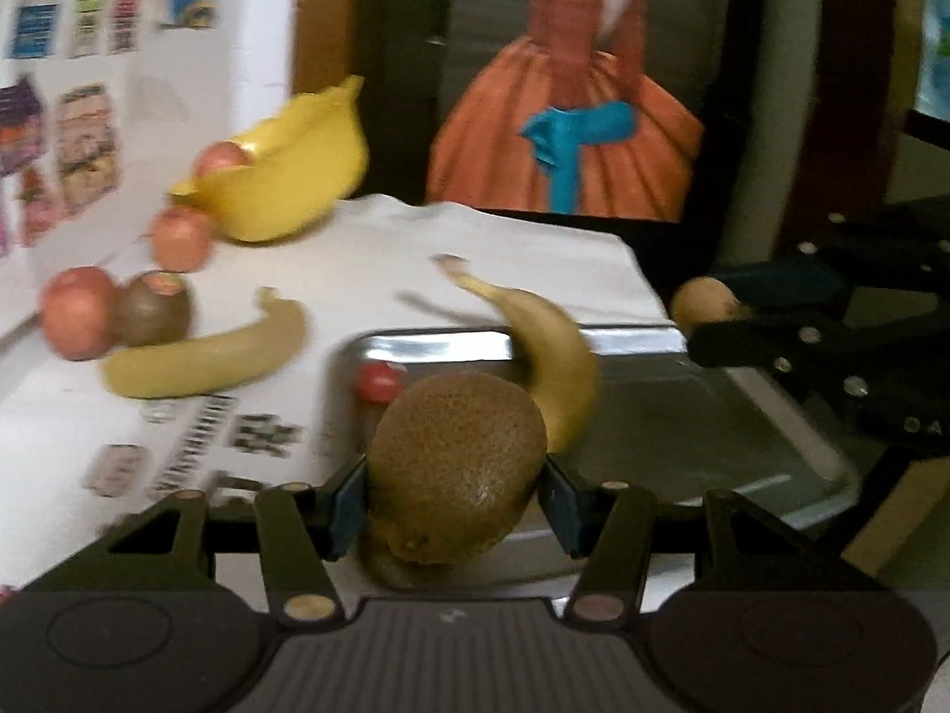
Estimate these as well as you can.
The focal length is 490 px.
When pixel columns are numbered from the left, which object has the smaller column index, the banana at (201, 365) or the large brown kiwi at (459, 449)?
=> The banana.
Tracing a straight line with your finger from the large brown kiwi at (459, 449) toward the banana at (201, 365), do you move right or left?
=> Left.
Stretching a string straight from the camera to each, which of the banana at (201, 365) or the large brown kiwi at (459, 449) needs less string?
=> The large brown kiwi.
